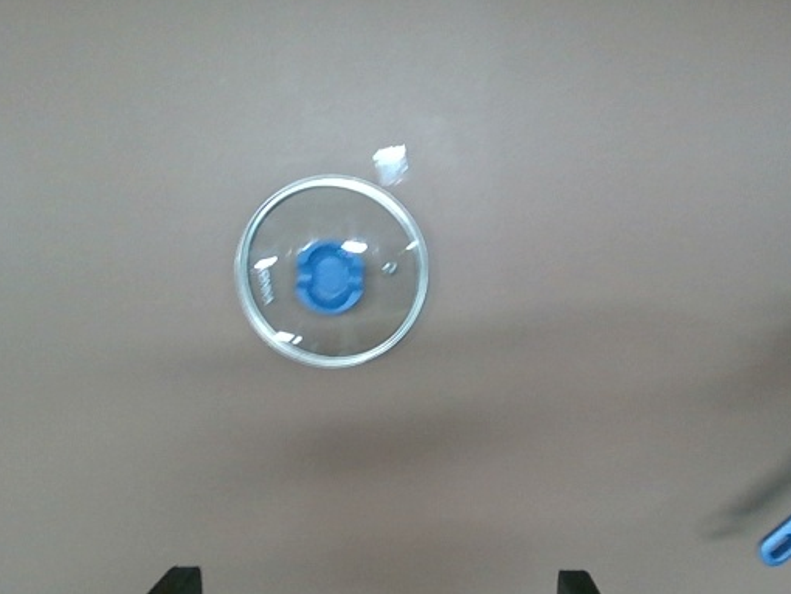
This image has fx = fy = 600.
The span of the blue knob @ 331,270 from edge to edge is 5.4 centimetres.
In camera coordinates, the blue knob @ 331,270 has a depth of 49.7 centimetres.
